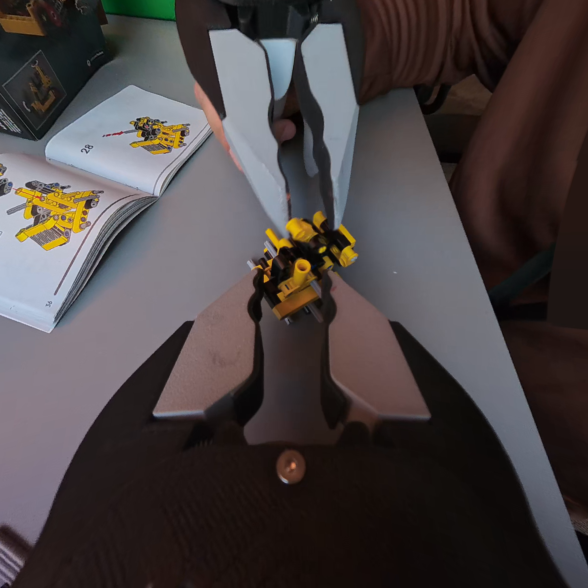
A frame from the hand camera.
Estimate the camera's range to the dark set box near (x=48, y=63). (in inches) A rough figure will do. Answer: From the lens, the dark set box near (x=48, y=63) is about 8 in away.
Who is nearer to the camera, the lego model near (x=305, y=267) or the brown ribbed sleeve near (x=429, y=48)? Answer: Comparing the lego model near (x=305, y=267) with the brown ribbed sleeve near (x=429, y=48), the nearer to the camera is the lego model.
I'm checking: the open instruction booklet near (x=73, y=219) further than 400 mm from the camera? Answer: Nope
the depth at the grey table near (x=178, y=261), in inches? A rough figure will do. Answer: The grey table near (x=178, y=261) sits 7 in from the camera.
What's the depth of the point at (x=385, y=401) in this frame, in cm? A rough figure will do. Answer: Measured from the camera, the point at (x=385, y=401) is 7 cm away.
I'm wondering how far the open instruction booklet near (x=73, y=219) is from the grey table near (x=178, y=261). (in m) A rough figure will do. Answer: A straight line from the grey table near (x=178, y=261) to the open instruction booklet near (x=73, y=219) would be 0.07 m long.
